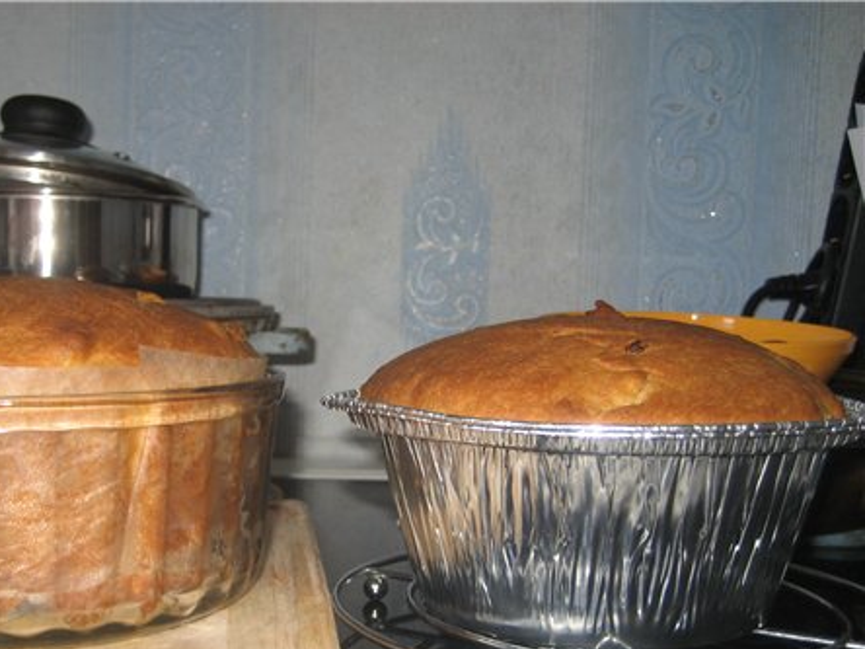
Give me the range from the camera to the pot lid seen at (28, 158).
61.2 centimeters
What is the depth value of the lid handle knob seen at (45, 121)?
65.6 centimeters
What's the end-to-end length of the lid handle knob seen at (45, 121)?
5.0 centimeters
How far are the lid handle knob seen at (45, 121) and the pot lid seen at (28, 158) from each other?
5.3 centimeters
